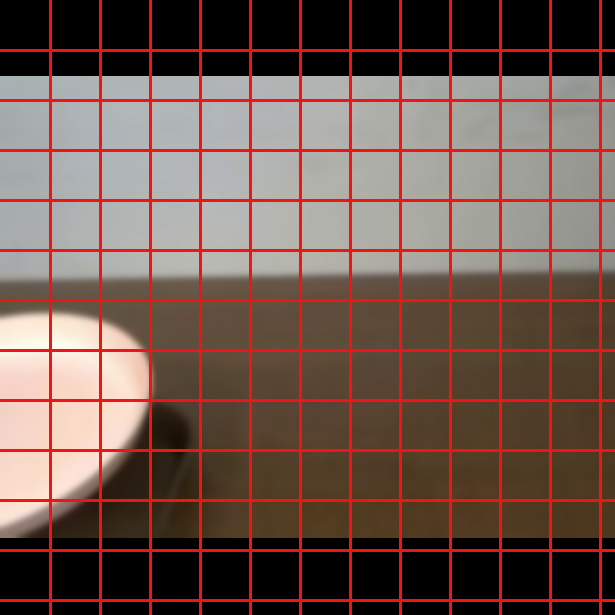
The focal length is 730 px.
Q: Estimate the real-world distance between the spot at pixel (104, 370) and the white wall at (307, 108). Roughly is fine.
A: about 0.26 metres
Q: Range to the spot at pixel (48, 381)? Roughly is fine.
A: about 0.46 metres
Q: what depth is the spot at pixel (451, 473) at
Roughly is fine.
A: about 0.37 metres
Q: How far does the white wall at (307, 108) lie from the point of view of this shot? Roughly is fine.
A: about 0.58 metres
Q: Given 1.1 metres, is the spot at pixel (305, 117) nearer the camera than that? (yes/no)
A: yes
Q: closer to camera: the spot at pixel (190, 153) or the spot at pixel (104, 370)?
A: the spot at pixel (104, 370)
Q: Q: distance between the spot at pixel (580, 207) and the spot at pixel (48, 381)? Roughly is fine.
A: about 0.41 metres
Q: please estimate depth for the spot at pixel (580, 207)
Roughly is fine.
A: about 0.58 metres
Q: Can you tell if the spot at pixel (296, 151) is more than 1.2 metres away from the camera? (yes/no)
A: no
